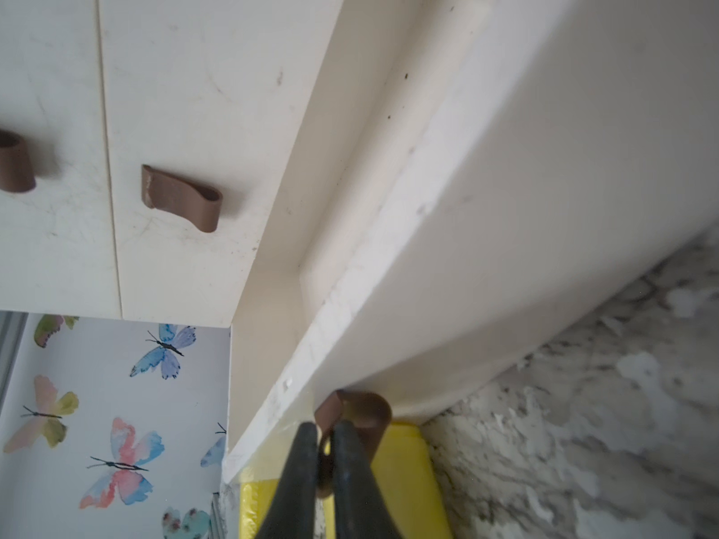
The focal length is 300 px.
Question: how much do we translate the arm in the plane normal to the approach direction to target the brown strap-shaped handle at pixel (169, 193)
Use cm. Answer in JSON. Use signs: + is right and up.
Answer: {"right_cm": -7.2, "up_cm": 5.3}

